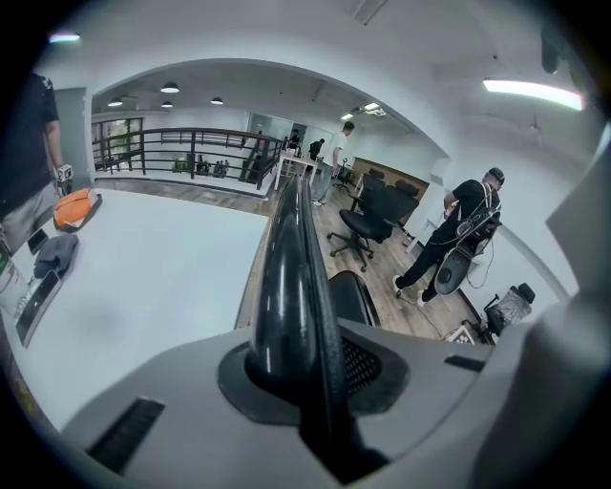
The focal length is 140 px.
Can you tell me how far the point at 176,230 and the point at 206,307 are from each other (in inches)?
9.36

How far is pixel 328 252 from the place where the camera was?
1.730 metres

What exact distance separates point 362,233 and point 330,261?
468 millimetres

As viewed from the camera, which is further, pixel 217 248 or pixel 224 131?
pixel 224 131

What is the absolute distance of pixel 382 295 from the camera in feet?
4.612

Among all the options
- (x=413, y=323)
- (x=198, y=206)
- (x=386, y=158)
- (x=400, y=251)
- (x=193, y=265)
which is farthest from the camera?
(x=386, y=158)

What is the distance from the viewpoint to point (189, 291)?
8.12 inches

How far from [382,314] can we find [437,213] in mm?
2867

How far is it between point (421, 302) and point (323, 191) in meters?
2.582

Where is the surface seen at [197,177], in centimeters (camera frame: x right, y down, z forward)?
(-216.5, -135.2, 226.0)

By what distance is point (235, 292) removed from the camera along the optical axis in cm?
24.1

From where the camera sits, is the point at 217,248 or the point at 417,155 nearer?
the point at 217,248

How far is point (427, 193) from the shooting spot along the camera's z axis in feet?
9.148

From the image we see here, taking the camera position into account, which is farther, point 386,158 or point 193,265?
point 386,158

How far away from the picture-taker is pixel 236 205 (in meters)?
1.979

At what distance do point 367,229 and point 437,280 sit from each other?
0.855m

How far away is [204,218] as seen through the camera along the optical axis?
0.361 m

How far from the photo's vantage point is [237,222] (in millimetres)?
387

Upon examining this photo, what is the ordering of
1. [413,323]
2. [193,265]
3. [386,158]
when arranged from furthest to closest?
[386,158] > [413,323] > [193,265]

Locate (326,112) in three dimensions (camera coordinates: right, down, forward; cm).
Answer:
(66.4, -491.6, 414.6)

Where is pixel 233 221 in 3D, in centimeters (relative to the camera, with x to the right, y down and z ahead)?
(-21.4, -7.2, 38.6)

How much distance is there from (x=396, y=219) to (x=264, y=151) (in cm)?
220.6

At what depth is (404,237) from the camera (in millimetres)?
3105
